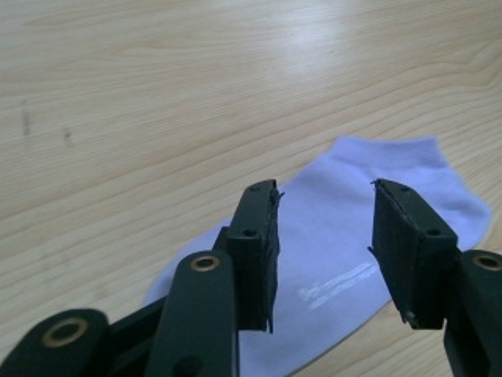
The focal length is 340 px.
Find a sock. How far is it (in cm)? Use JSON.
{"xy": [331, 286], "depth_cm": 16.1}
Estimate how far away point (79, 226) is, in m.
0.169
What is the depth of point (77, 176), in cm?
18.3
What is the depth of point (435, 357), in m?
0.153
